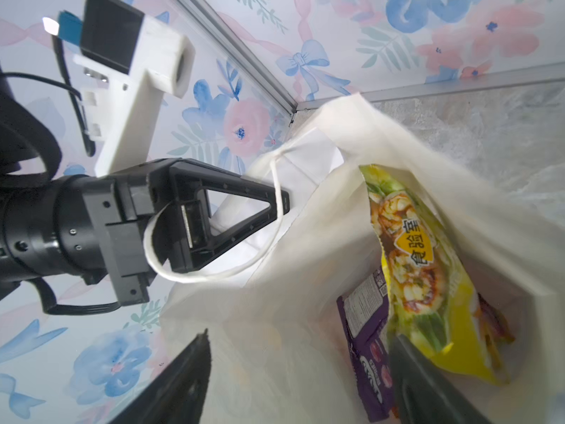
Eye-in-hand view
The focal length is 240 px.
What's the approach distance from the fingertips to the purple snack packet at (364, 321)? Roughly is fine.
13 cm
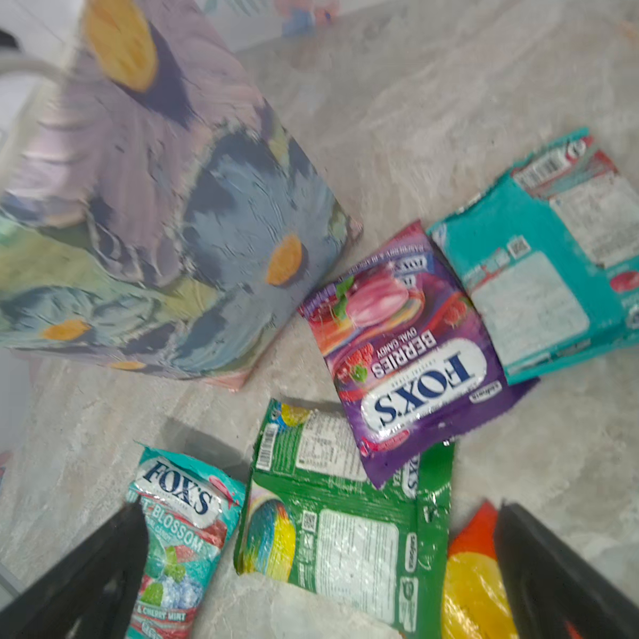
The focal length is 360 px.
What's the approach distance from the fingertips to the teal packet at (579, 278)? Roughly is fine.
16 cm
